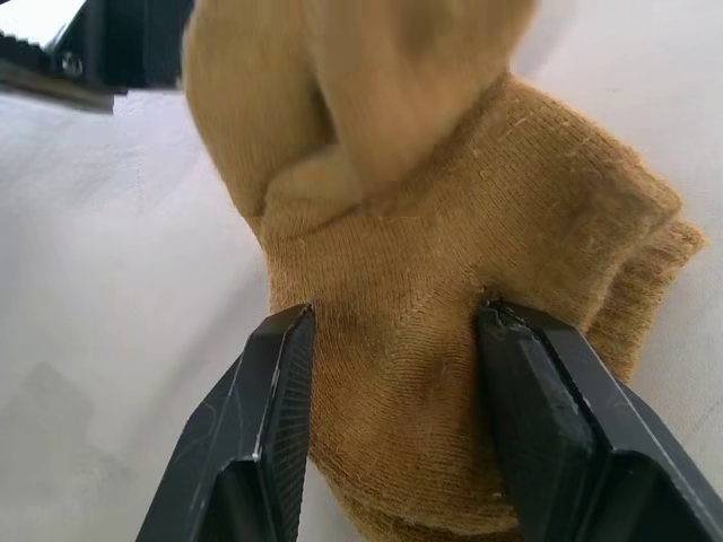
Please tell me the depth of the spot at (x=446, y=465) as seen from the camera.
Answer: 8.3 cm
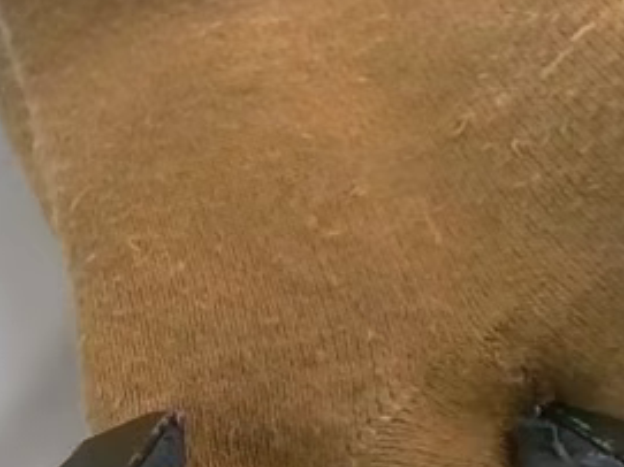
Please tell me the depth of the spot at (x=477, y=185) as seen from the camera.
Answer: 10.0 cm
